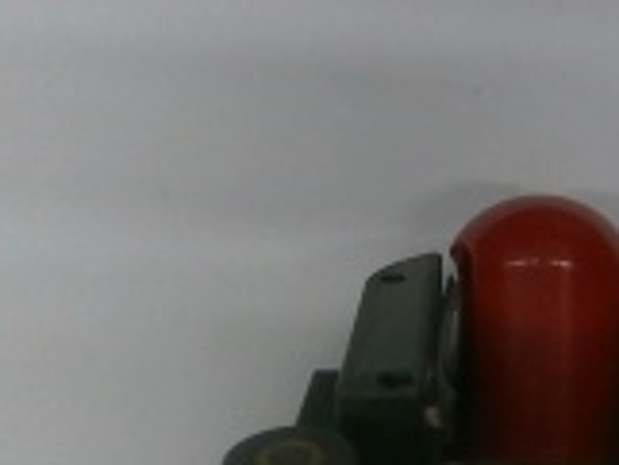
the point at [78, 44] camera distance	130 millimetres
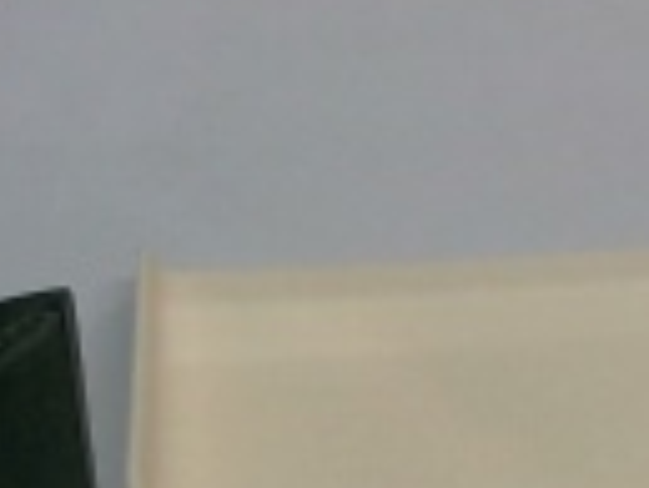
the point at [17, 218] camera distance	277 millimetres
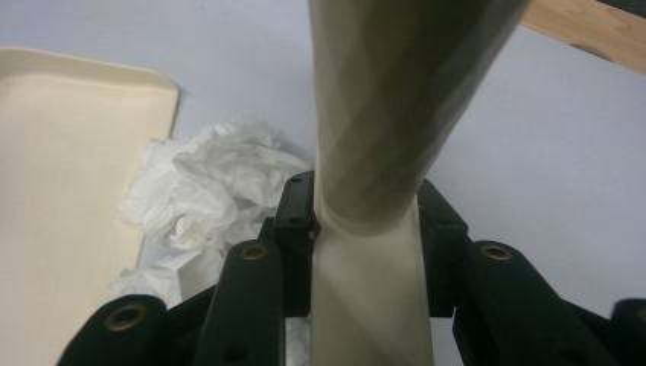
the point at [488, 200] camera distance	179 millimetres
